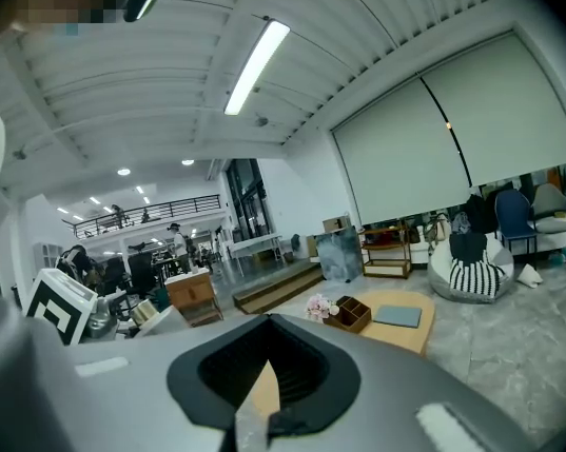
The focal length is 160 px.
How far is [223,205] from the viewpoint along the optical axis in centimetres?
538.0

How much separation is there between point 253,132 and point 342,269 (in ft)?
8.834

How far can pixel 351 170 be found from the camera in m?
2.529

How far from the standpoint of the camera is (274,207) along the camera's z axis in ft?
13.636

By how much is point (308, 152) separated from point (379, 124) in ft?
4.391

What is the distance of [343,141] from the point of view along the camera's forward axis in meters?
2.514

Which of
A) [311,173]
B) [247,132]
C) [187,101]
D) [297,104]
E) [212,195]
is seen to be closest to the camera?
[187,101]

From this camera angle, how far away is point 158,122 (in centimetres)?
156.6

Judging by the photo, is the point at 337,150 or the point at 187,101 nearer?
the point at 187,101

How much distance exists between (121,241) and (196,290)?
204.89 inches

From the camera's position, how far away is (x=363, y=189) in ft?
8.003

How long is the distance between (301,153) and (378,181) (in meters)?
1.560

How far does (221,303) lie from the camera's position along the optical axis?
89.56 inches

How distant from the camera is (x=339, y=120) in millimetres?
2405

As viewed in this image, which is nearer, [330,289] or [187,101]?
[187,101]

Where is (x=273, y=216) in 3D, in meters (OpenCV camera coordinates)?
(-0.255, -0.259, 4.304)

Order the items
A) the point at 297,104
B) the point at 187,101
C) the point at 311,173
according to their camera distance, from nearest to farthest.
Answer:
the point at 187,101
the point at 297,104
the point at 311,173

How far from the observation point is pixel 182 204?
479.6 centimetres

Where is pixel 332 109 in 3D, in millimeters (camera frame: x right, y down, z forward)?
(802, -1853, 2199)

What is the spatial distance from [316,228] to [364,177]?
1.291 metres

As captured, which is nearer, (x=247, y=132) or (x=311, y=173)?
(x=247, y=132)

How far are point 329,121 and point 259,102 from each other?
3.883 feet

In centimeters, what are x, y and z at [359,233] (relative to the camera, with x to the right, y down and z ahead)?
(115.8, 10.1, 229.1)
